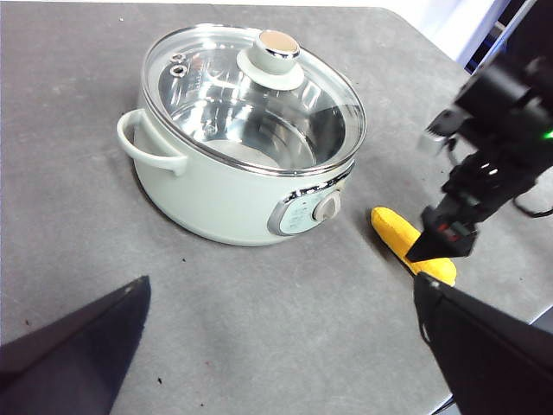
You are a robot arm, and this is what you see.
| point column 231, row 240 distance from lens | 42.1 centimetres. |
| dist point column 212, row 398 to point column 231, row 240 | 15.2 centimetres. |
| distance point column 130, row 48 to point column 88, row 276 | 40.3 centimetres. |
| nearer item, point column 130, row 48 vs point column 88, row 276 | Point column 88, row 276. |
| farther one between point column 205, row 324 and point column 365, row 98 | Point column 365, row 98. |
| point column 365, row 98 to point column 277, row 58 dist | 41.7 centimetres. |
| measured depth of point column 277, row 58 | 36.8 centimetres. |
